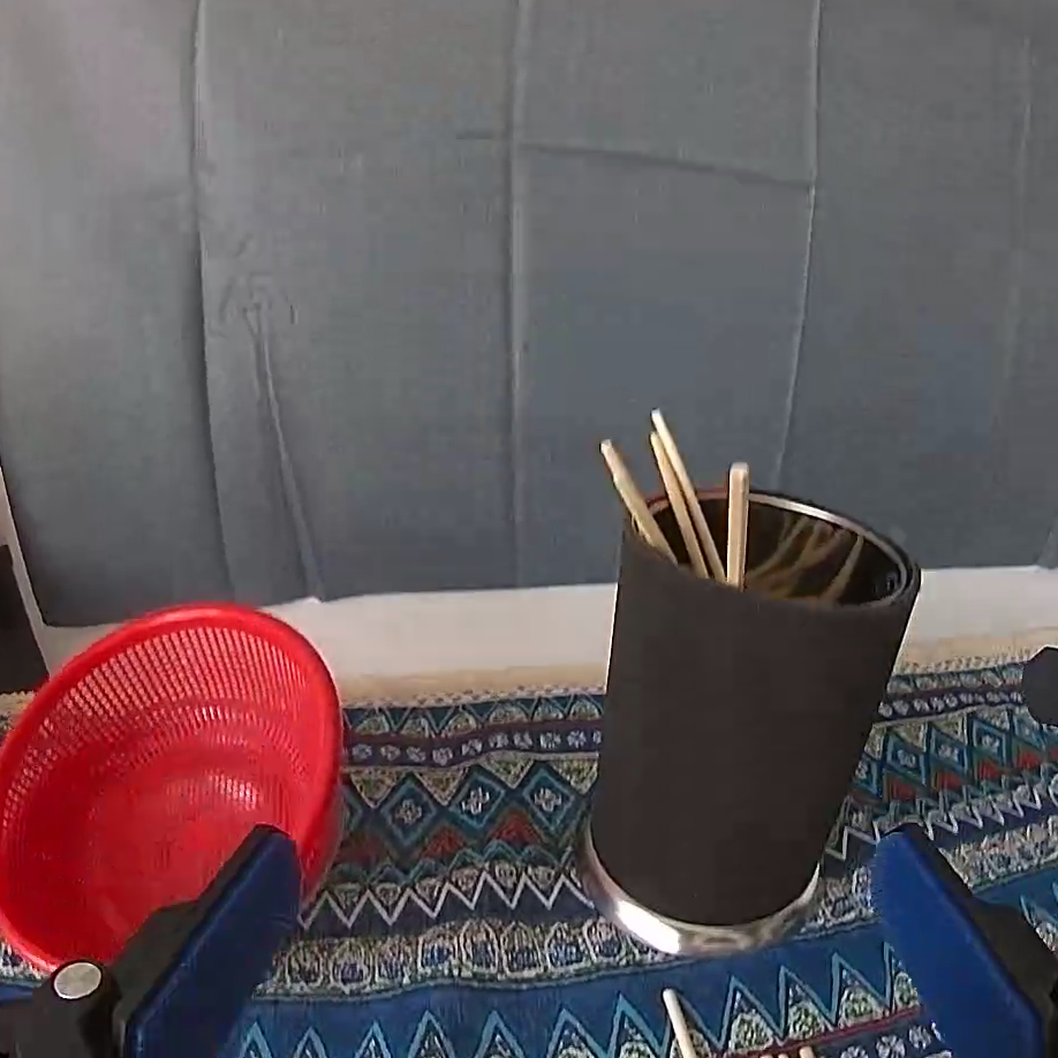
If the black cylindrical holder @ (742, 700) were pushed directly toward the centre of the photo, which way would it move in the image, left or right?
left
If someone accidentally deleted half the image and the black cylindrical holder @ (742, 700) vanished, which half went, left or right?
right
